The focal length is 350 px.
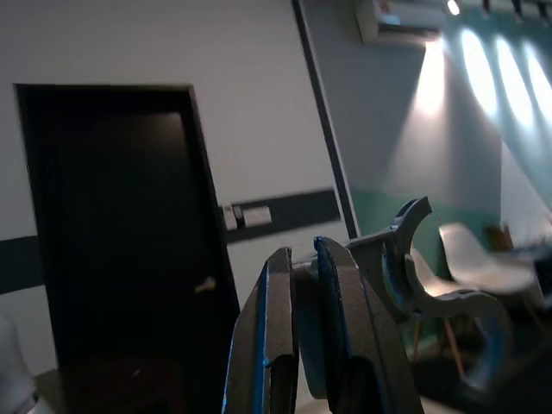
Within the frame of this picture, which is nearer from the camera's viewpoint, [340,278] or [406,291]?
[340,278]

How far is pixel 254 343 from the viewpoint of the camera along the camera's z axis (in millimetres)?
69

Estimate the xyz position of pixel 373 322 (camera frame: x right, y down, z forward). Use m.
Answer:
(0.020, 0.025, 0.071)

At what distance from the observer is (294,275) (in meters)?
0.09

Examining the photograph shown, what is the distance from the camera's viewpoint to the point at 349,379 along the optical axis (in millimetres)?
65

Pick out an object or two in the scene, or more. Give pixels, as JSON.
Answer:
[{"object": "mask", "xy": [304, 302]}]

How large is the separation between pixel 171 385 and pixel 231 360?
3.345 ft

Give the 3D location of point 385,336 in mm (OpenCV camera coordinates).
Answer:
(22, 27, 69)

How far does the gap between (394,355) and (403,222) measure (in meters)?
0.10

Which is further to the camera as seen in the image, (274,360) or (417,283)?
(417,283)

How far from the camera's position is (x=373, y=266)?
124mm

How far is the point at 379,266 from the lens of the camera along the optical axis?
12.5 cm

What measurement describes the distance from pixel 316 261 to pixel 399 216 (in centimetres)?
8.4

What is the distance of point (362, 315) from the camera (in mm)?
72

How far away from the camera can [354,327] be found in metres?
0.07

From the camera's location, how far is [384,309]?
0.07m

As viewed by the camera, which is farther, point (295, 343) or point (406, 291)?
point (406, 291)

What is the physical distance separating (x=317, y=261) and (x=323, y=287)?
0.01 m
